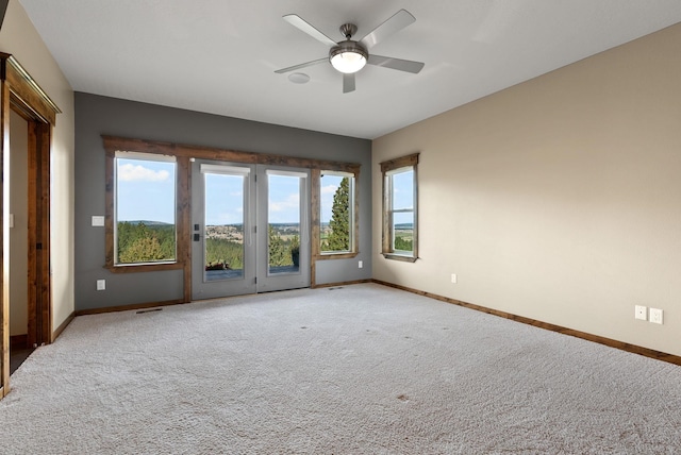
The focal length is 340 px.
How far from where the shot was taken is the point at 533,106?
3.70 meters

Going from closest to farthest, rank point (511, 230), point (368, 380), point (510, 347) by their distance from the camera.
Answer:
point (368, 380), point (510, 347), point (511, 230)

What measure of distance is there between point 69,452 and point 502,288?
4081 mm

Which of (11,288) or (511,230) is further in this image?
(511,230)

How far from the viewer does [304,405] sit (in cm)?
205

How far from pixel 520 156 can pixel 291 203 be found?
3.37 metres

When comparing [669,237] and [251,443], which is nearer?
[251,443]

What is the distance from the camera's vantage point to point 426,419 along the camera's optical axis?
1908mm

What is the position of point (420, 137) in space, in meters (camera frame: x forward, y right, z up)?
(5.24, 1.25, 1.40)

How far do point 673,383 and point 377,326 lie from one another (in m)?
2.31

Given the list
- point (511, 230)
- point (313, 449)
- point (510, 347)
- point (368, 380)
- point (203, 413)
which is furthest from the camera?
point (511, 230)

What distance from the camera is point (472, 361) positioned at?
2707 mm

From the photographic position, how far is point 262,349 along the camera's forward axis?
2975mm

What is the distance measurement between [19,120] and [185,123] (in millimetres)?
1853

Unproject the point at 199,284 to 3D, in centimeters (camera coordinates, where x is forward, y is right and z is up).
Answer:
(477, -200, -81)

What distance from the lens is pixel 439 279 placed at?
4.90 metres

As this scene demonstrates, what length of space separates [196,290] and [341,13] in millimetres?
3914

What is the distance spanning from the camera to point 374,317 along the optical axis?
397 cm

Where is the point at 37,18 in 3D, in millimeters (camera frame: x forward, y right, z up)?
(2645, -2383, 1646)

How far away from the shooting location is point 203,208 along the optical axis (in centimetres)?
480

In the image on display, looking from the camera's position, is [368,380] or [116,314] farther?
[116,314]

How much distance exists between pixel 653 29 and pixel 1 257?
16.7ft

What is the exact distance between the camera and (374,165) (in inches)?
246
